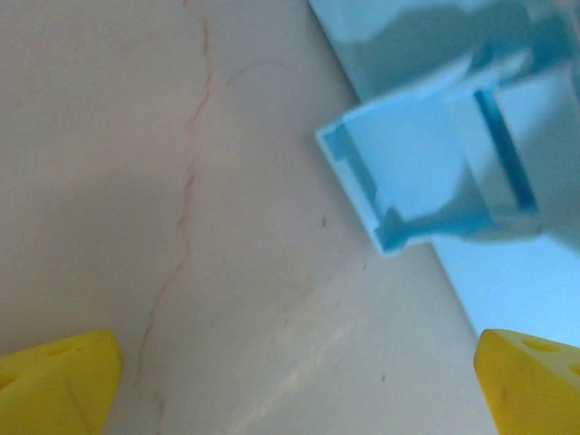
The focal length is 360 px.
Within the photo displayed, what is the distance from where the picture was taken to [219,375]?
0.350ft

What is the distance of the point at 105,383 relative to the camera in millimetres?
89

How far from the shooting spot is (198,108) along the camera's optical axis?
103mm

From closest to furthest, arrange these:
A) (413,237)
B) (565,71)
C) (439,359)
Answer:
(565,71)
(413,237)
(439,359)

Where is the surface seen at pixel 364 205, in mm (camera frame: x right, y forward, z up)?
(24, 115, 4)

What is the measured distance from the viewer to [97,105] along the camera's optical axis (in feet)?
0.301

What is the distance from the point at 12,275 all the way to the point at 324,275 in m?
0.087

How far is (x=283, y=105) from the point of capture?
0.374ft

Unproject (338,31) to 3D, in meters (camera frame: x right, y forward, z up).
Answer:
(0.015, 0.114, 0.060)

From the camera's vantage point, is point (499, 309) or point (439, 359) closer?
point (499, 309)

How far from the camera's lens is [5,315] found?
3.32 inches

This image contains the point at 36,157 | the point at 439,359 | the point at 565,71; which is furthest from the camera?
the point at 439,359

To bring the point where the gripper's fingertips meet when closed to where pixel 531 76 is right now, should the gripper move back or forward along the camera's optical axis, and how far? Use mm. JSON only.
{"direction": "back", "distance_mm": 25}

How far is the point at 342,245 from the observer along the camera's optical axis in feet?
0.408

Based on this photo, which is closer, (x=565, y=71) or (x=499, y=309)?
(x=565, y=71)

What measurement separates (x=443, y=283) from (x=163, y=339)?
0.355ft

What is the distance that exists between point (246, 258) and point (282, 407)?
0.051 metres

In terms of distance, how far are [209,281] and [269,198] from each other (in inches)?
1.22

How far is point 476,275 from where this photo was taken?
0.117 m

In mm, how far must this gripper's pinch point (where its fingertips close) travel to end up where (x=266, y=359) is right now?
24

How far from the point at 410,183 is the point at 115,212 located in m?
0.082

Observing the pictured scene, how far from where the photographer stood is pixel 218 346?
10.6 centimetres

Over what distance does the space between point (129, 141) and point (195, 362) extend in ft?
0.214

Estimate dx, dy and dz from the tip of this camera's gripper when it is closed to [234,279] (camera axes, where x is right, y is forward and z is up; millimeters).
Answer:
(-19, 15, 16)

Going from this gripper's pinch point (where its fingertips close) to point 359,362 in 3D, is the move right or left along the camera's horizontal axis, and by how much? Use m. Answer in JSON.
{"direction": "right", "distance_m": 0.023}

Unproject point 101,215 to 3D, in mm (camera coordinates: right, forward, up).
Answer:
(-49, 93, 0)
